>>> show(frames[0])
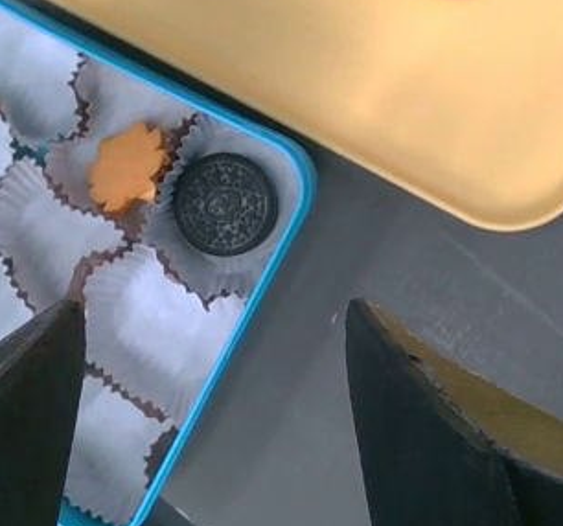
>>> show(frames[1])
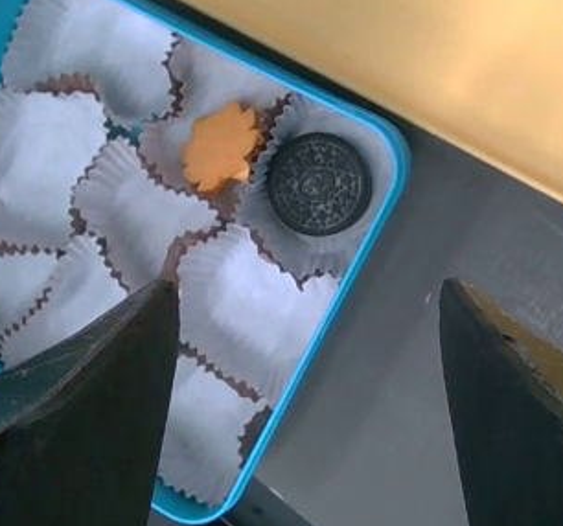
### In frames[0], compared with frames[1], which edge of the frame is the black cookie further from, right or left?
Right

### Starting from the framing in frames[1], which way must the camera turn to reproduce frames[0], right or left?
Right

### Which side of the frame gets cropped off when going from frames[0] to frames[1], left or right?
Right

